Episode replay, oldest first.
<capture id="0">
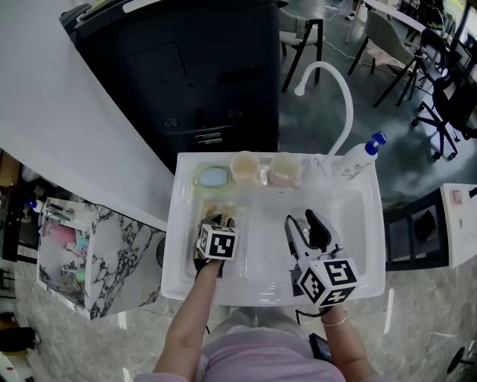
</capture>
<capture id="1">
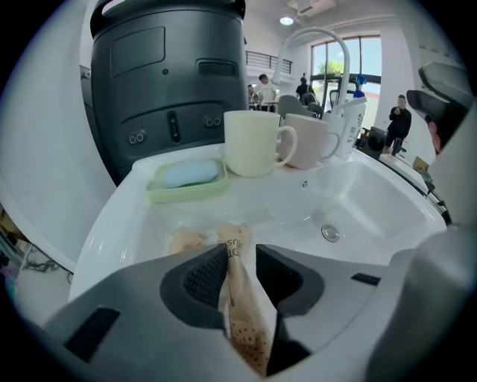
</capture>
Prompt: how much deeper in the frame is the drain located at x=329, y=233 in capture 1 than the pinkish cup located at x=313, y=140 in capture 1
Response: 3.6 in.

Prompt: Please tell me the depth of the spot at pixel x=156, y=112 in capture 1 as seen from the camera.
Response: 8.8 in.

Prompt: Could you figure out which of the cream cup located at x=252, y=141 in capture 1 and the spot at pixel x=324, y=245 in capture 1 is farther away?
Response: The spot at pixel x=324, y=245 in capture 1.

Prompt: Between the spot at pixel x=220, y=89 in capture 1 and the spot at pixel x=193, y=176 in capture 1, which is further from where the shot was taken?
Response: The spot at pixel x=220, y=89 in capture 1.

